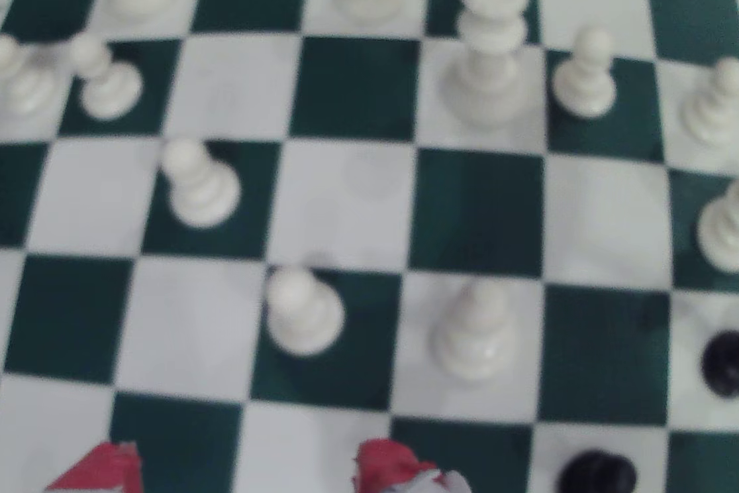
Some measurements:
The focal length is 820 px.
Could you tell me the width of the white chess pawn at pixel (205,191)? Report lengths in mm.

19

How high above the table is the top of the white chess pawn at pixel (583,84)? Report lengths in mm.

31

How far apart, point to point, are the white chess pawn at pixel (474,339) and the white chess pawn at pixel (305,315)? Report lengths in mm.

41

